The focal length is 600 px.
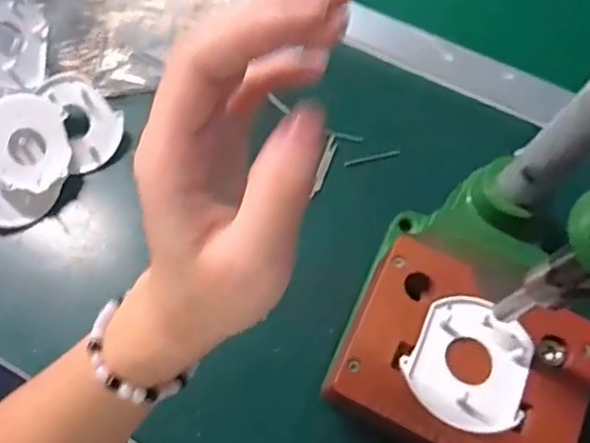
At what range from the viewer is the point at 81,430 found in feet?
0.916

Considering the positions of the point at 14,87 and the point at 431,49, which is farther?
the point at 431,49

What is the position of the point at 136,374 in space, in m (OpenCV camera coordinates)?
(-0.062, 0.059, 0.226)

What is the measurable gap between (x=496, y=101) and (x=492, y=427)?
26.0cm

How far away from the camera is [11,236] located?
0.406 m

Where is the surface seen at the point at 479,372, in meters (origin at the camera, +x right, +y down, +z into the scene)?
(0.096, 0.081, 0.350)

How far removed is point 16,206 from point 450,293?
0.288 meters

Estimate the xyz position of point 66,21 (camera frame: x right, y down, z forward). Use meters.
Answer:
(-0.175, -0.153, 0.438)

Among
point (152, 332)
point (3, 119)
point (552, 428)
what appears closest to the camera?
point (152, 332)

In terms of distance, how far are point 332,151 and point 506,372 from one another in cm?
19.5

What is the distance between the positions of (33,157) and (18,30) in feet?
0.314

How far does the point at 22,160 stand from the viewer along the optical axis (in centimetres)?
40.1

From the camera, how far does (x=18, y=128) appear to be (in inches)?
15.58

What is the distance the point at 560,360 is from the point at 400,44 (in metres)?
0.273

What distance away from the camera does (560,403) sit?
349 mm

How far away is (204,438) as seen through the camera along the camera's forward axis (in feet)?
1.235

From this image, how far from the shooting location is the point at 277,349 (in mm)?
402

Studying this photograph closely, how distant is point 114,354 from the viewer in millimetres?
229

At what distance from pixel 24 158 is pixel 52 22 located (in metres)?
0.110

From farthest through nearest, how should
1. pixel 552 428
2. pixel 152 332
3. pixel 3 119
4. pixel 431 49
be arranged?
pixel 431 49 → pixel 3 119 → pixel 552 428 → pixel 152 332

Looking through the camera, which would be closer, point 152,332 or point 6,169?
point 152,332

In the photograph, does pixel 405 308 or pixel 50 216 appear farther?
pixel 50 216

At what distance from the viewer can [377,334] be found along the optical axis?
13.62 inches
